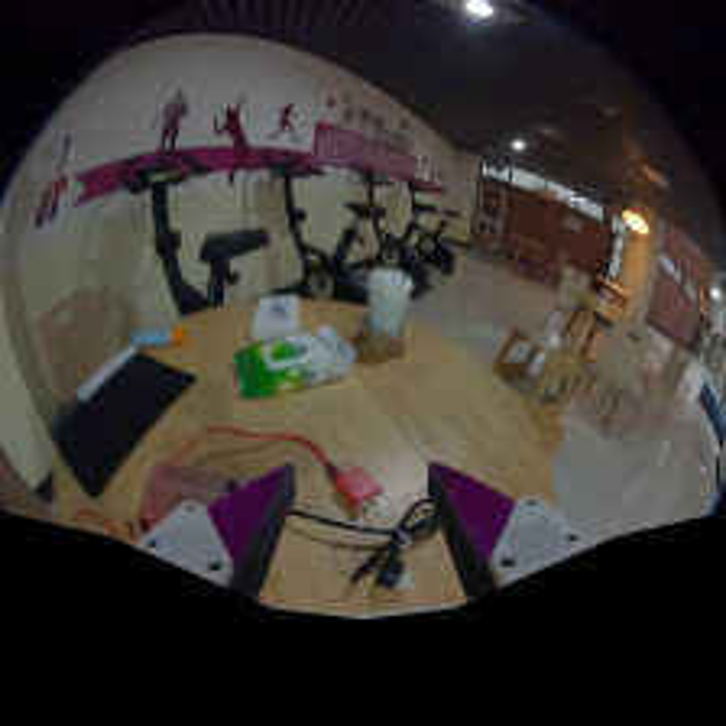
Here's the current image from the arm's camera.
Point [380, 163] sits 311 centimeters from the camera.
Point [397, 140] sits 315 centimeters from the camera.
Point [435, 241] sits 390 centimeters from the camera.
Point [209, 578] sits 5 centimeters from the camera.
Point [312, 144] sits 207 centimeters from the camera.
